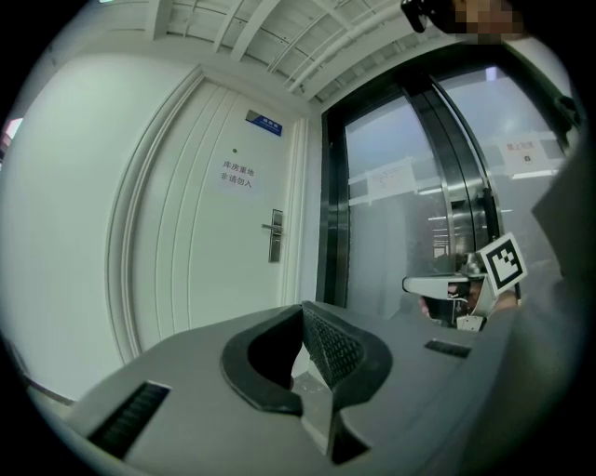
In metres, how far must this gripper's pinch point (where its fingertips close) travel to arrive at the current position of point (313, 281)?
0.958

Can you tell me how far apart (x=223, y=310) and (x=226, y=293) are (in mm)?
99

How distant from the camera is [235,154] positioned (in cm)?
74.7

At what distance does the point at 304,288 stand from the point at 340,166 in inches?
44.07

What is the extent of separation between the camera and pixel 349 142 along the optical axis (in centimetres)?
118.8

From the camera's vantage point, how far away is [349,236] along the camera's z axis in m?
1.061

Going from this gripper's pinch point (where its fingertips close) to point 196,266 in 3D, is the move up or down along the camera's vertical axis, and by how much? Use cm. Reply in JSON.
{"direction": "down", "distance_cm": 9.6}

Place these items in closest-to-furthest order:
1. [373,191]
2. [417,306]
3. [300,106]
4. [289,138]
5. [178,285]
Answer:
[178,285] → [417,306] → [373,191] → [289,138] → [300,106]

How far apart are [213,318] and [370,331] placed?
2.677 ft

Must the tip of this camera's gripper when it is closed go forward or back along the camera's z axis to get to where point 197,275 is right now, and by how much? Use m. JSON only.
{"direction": "forward", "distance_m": 0.473}

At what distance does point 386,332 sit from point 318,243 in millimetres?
1038

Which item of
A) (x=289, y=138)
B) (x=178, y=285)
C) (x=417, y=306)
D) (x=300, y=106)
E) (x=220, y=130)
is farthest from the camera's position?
(x=300, y=106)

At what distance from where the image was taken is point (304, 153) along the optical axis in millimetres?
1066

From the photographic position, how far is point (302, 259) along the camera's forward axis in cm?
96.8

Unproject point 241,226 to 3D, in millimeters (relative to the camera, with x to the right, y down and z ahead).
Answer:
(-335, -54, 756)

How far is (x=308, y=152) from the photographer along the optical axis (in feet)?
3.700

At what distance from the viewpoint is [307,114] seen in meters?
1.197

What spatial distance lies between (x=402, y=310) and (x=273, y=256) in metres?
0.870

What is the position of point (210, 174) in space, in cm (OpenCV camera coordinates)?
(-49.3, -33.9, 65.6)

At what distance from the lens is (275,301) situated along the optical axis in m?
0.839

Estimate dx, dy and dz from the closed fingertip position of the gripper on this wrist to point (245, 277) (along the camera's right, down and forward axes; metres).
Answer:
(-0.320, 0.182, 0.630)

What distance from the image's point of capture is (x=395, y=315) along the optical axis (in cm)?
70.3

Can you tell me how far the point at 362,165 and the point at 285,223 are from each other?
2.654 feet

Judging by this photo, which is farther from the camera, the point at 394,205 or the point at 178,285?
the point at 394,205

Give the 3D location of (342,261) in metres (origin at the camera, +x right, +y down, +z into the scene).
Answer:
(0.323, 0.202, 1.057)

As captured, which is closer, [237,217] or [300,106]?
[237,217]

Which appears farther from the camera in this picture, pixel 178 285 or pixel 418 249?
pixel 418 249
